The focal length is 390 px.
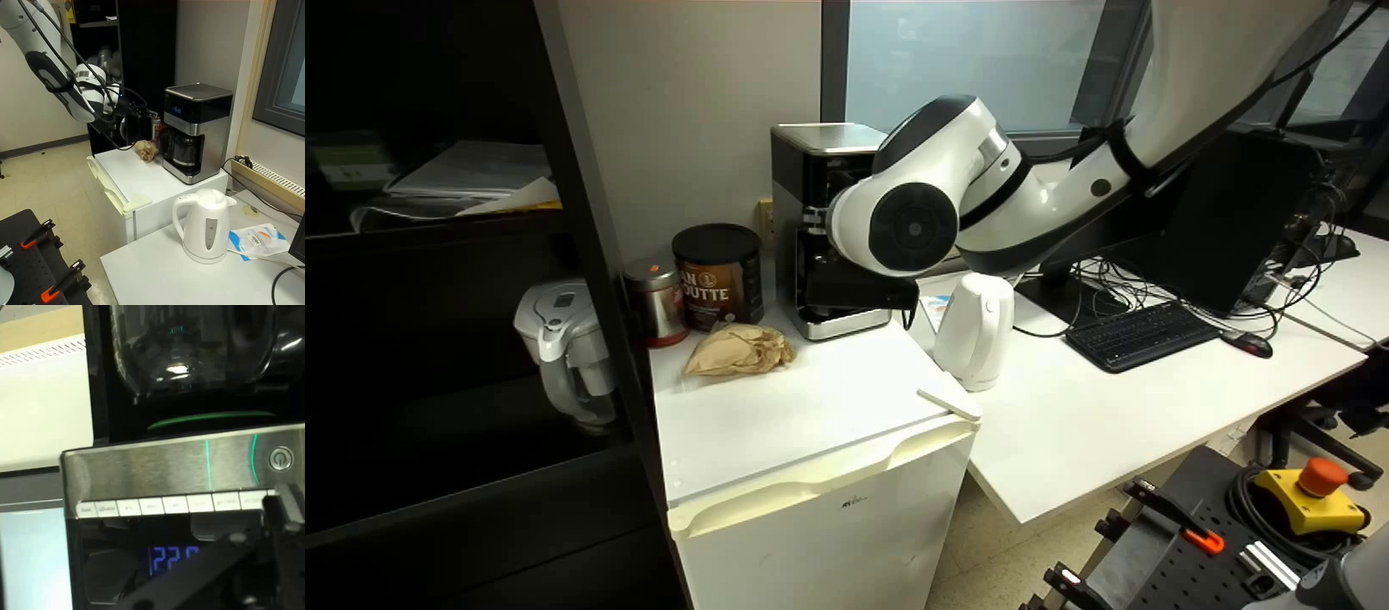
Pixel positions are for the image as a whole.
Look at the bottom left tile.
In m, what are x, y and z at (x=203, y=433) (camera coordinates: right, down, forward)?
(0.031, -0.014, 0.229)

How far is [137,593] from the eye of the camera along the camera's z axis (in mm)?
98

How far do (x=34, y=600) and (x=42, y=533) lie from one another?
0.153m

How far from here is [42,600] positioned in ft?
2.925

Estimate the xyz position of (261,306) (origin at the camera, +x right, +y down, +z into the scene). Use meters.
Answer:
(0.057, -0.079, 0.197)

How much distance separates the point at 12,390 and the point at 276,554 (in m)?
0.801

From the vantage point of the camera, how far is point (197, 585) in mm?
98

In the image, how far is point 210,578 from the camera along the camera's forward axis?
100 mm

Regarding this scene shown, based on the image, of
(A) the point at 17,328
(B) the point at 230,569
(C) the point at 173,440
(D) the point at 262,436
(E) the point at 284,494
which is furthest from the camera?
(A) the point at 17,328

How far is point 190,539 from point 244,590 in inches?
4.33

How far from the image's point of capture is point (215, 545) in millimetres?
117

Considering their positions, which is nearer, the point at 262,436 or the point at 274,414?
the point at 262,436

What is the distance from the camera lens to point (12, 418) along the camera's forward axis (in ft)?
2.727

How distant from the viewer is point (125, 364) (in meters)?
0.290

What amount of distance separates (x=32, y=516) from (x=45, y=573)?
0.127 metres

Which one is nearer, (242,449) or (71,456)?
(242,449)

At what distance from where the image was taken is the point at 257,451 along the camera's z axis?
20.9 cm
